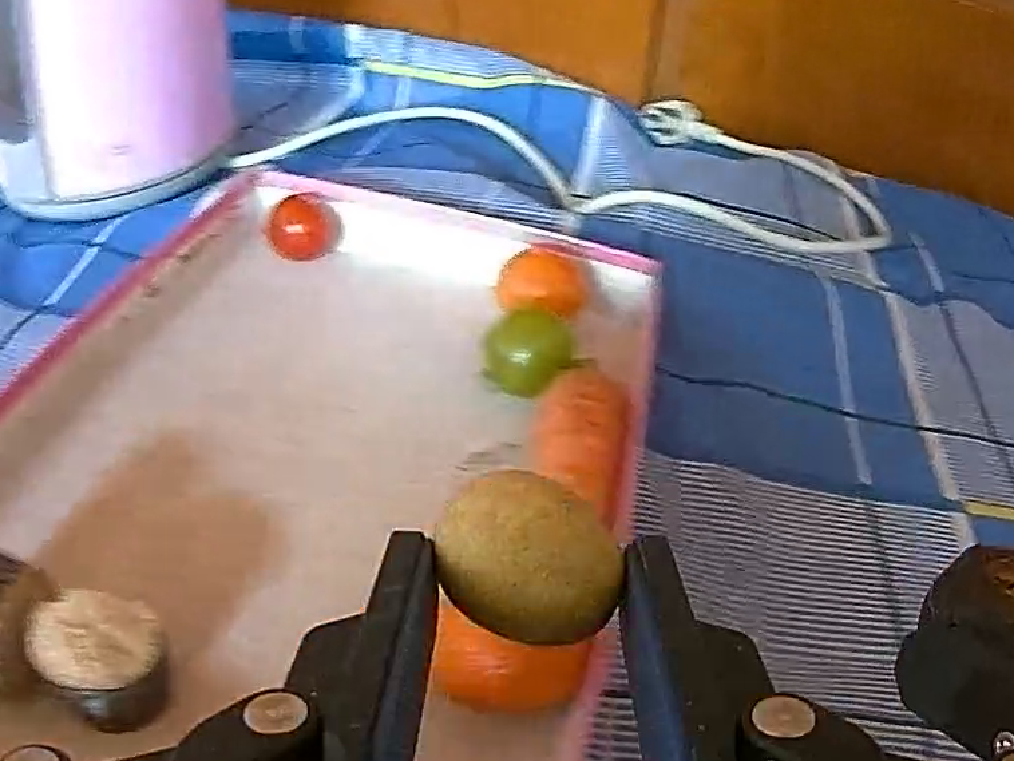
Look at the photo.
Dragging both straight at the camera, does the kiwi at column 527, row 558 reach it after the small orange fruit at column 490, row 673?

no

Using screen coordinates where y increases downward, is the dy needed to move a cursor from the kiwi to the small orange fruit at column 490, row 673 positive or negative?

positive

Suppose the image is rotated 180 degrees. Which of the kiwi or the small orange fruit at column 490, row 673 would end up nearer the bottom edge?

the kiwi

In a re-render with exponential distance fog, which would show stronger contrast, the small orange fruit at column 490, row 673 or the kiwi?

the kiwi

